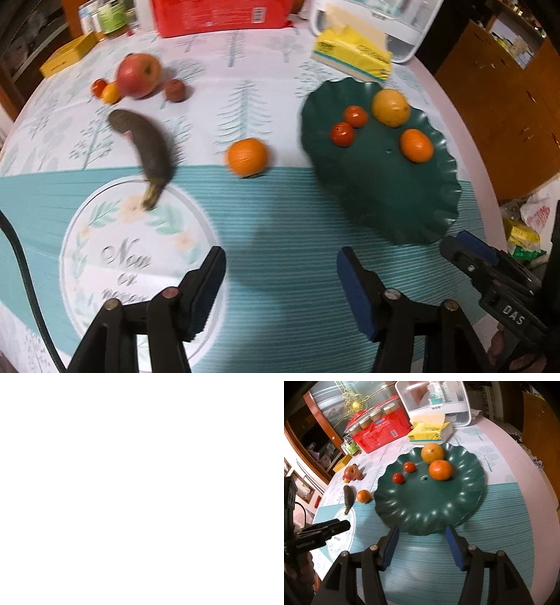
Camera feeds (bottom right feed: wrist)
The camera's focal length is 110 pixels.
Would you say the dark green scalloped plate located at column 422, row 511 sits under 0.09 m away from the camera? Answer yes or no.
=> no
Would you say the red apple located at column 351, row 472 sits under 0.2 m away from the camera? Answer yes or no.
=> no
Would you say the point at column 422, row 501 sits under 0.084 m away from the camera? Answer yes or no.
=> no
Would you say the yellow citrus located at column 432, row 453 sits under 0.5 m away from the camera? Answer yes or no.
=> yes
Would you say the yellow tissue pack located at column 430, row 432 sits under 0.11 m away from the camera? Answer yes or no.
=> no
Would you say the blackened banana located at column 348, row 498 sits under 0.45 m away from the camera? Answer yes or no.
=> yes
